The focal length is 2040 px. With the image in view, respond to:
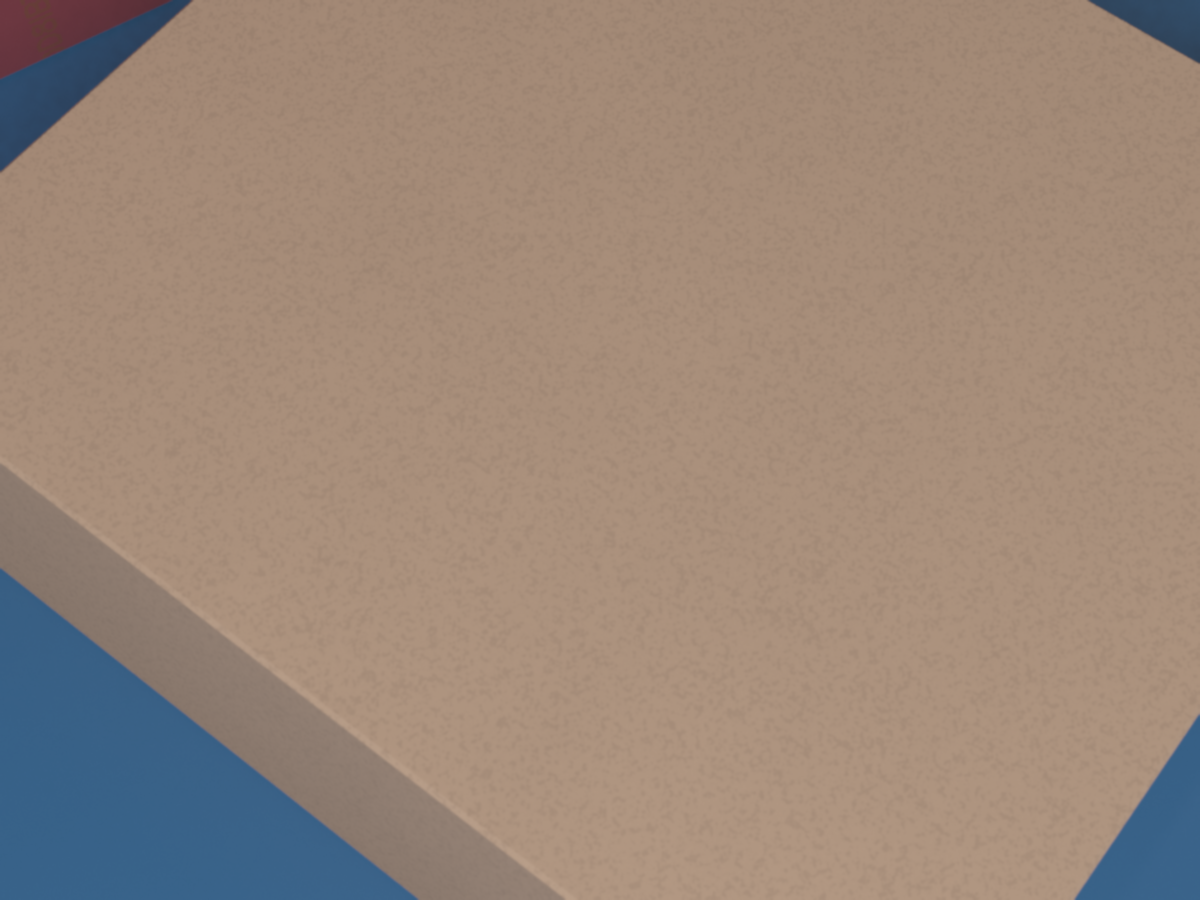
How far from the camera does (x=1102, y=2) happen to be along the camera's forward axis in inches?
17.64

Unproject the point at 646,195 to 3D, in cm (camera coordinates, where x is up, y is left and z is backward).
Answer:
(4.1, -0.8, -33.2)

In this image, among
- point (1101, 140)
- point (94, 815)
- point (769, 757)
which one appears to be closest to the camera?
point (769, 757)

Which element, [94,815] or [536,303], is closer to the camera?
[536,303]

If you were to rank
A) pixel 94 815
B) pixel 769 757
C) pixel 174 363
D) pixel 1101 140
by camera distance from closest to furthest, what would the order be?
pixel 769 757
pixel 174 363
pixel 1101 140
pixel 94 815

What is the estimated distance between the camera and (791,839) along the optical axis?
0.926 ft

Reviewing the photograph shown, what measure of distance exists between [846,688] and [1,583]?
0.172 m

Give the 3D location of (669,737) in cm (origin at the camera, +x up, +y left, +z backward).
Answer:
(-4.1, -1.0, -28.9)

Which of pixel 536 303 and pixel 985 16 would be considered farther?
pixel 985 16

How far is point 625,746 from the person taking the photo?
0.288 metres

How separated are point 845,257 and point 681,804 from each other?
9.5 cm

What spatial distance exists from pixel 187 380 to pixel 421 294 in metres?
0.039

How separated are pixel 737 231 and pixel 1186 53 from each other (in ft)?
0.532

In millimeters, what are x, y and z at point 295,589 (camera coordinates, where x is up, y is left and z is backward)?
(-20, 45, -299)

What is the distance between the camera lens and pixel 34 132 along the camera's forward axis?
16.89 inches

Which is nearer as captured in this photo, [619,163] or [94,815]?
[619,163]

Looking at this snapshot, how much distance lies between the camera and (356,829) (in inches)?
13.48

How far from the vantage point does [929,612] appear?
0.298 meters

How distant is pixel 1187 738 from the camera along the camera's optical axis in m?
0.369

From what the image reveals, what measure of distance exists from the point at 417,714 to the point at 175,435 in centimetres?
5.9

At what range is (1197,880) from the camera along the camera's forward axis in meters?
0.357

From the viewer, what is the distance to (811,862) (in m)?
0.281

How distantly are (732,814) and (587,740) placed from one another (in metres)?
0.023
